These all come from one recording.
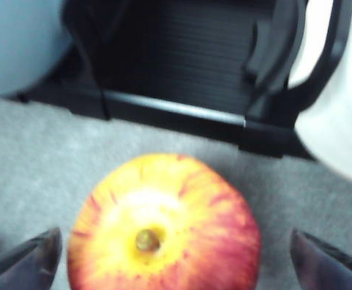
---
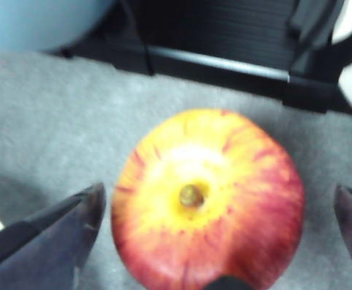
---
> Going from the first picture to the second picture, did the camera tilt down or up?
Down.
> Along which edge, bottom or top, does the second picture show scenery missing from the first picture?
Bottom.
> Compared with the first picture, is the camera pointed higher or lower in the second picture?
Lower.
